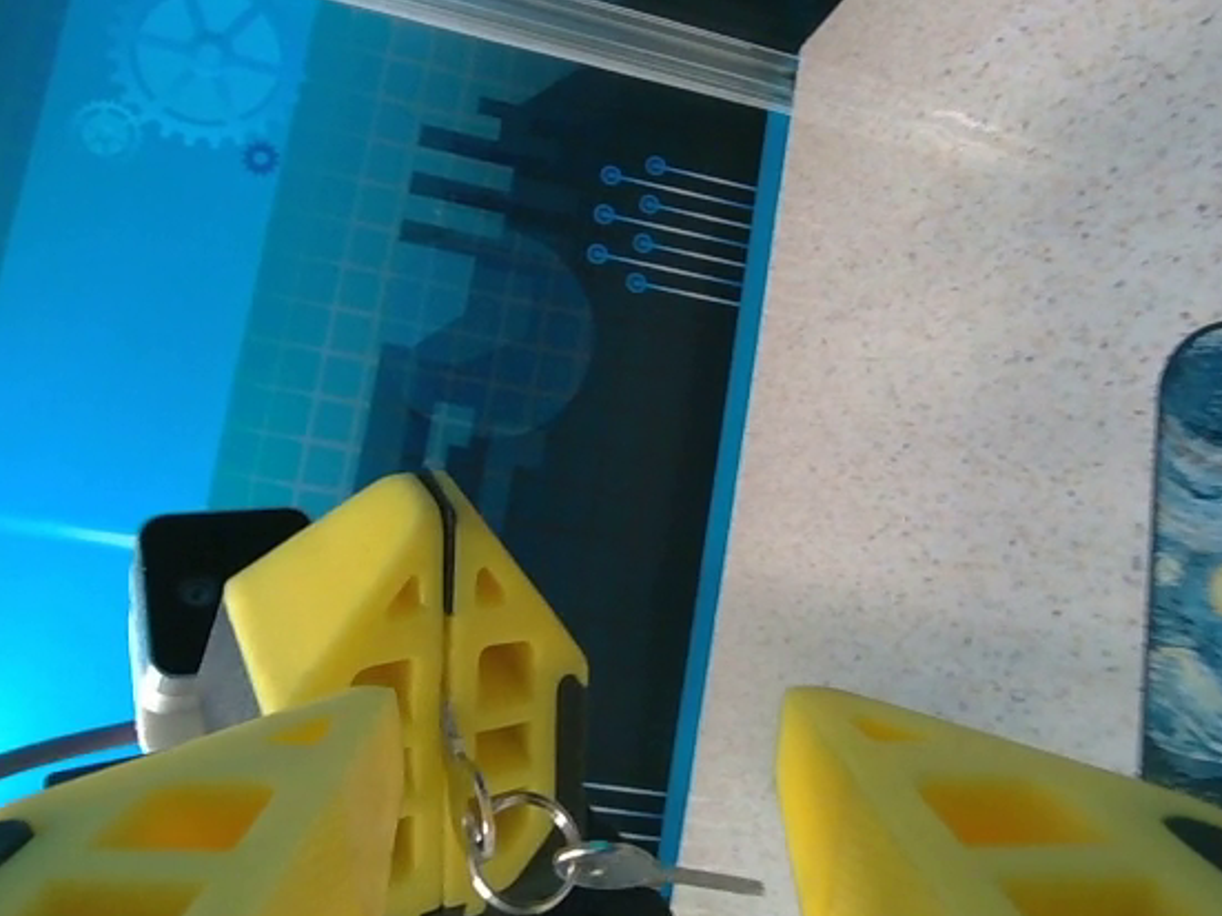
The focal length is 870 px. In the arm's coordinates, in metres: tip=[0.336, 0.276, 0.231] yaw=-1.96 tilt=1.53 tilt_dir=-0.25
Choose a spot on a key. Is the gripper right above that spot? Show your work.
Key: at (628, 877)
Spot straight below the gripper: right of the picture
Error right in the picture ≈ -0.081 m
Error up in the picture ≈ 0.027 m
Picture right, in the arm's axes = (cos(yaw), sin(yaw)) = (cos(-1.96), sin(-1.96)) = (-0.379, -0.925)
Picture up, in the arm's axes = (-sin(yaw), cos(yaw)) = (0.925, -0.379)
Move = error right × picture right + error up × picture up = -0.081 × (-0.379, -0.925) + 0.027 × (0.925, -0.379) = (0.056, 0.065) m
Target = tip + move = (0.336, 0.276) + (0.056, 0.065) = (0.392, 0.341) m
Length of the move = √(0.056² + 0.065²) = 0.086 m
Lined up (within 0.02 m)? 0.086 ≥ 0.02, so no
